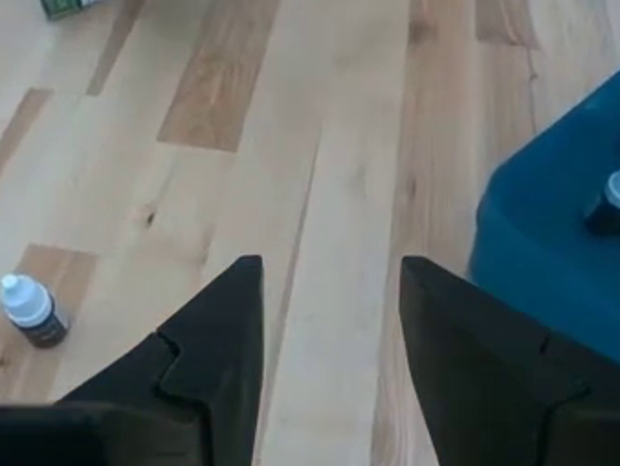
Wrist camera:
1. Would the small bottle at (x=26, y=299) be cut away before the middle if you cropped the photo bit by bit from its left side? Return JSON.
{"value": "yes"}
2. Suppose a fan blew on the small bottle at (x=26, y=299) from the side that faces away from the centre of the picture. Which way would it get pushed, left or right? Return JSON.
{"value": "right"}
